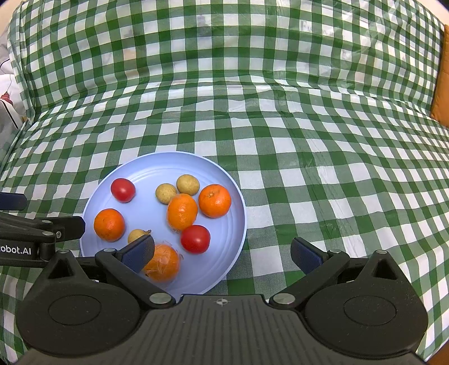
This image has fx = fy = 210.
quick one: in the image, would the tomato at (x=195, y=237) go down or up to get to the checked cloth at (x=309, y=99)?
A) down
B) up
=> B
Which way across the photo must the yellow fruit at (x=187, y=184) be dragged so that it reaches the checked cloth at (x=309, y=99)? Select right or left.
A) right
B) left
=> A
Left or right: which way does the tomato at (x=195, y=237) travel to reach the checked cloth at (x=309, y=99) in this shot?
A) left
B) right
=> B
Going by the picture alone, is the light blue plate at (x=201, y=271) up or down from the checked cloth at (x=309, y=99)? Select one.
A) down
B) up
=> A
